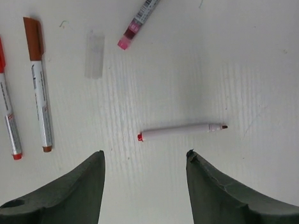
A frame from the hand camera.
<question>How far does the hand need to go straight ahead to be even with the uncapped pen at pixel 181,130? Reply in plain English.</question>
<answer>Around 7.1 cm to go.</answer>
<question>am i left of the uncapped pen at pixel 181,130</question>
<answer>Yes.</answer>
